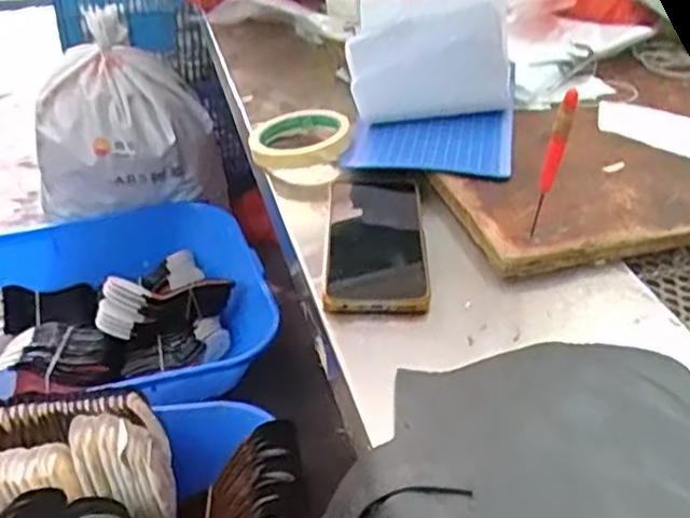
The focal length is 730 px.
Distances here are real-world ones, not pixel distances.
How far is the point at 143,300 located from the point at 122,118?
0.35 meters

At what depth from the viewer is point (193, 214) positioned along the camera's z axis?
5.183 ft

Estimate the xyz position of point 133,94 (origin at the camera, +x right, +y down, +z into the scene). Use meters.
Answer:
(-0.409, -0.318, 1.418)

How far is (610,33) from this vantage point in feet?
2.67

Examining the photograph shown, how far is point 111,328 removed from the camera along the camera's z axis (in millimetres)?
1396

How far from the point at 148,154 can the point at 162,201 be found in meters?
0.14

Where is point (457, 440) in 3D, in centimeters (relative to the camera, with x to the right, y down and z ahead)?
(6.2, 10.1, 40.6)

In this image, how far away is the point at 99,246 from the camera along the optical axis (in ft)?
5.08

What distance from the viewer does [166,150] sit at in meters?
1.49

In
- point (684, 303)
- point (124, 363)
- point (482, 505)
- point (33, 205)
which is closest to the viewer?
point (482, 505)

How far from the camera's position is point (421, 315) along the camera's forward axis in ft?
1.66

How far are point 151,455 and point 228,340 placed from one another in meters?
0.47

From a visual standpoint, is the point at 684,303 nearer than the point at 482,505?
No

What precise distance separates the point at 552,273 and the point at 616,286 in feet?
0.15

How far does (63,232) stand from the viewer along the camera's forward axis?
5.083 ft

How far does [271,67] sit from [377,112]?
32.3 centimetres

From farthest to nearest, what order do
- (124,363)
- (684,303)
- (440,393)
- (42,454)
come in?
(124,363), (42,454), (684,303), (440,393)

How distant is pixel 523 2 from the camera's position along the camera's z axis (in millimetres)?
795

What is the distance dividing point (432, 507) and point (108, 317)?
1126 mm

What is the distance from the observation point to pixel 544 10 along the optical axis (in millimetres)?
790

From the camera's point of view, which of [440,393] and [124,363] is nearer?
[440,393]

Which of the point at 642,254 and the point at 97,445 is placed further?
the point at 97,445

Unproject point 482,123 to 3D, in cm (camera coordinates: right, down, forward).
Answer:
(12.8, -12.6, 68.2)
